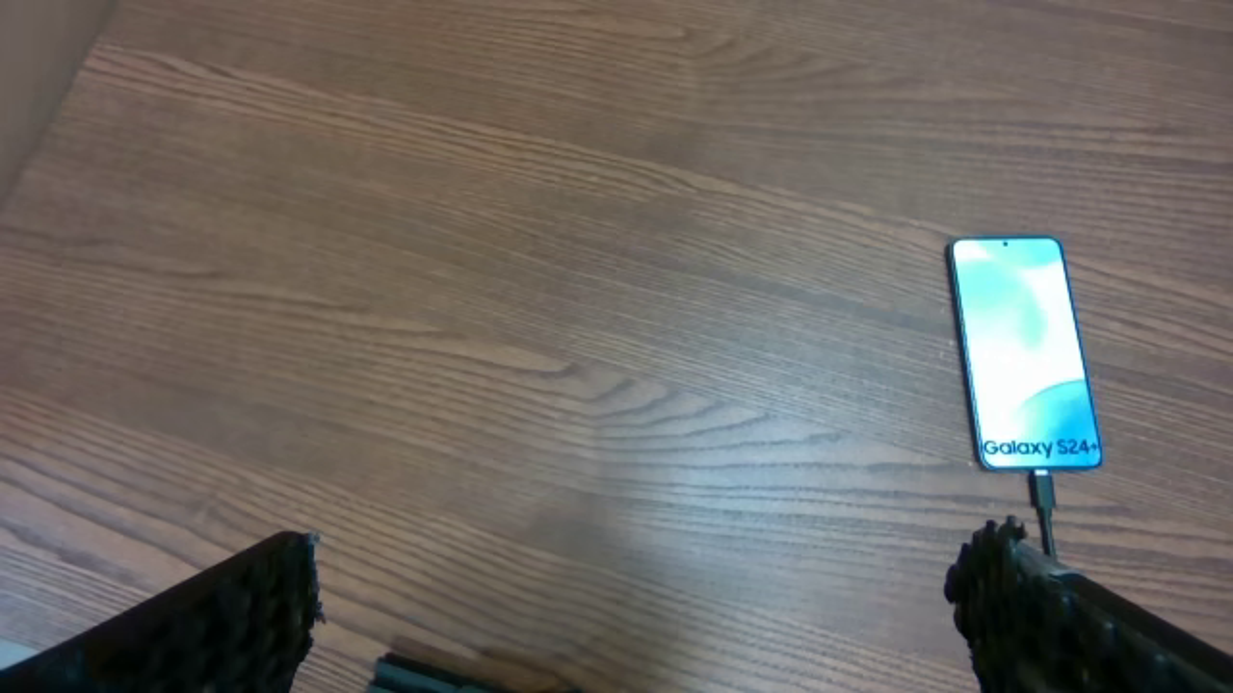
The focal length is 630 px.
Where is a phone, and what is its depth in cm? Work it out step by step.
Pixel: (1029, 391)
Edge pixels: (1008, 238), (1041, 468)
Apparent span = √((1041 − 1008)² + (468 − 238)²) = 232 px
Actual span ≈ 15.5 cm
Depth = focal length × actual span ÷ apparent span = 630 × 15.5 ÷ 232 = 42.1 cm
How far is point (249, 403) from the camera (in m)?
0.427
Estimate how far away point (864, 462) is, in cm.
40.1
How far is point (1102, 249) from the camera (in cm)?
43.2
